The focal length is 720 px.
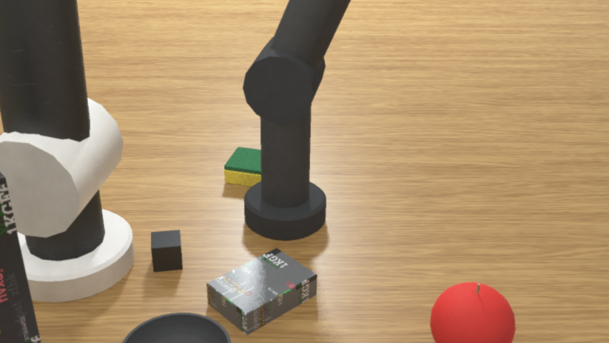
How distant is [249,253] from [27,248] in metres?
0.24

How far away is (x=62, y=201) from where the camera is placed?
0.70 metres

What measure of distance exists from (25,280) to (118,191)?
497 mm

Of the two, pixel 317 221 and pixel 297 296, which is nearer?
pixel 297 296

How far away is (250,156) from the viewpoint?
39.02 inches

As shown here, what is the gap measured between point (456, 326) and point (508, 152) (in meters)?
0.48

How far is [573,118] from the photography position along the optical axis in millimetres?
1186

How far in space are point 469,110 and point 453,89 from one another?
0.09 m

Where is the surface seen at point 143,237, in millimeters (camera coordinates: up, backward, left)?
(-79, -865, 193)

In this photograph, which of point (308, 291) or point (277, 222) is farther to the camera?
point (277, 222)

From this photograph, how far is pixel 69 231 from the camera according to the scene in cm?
74.9

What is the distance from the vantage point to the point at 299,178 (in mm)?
848

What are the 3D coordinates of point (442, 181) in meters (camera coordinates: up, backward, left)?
(-0.014, -0.995, -0.191)

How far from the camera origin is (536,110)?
1.21m

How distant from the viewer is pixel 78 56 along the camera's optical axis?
689 millimetres

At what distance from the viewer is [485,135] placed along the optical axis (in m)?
1.12

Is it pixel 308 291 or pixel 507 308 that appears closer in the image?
pixel 507 308
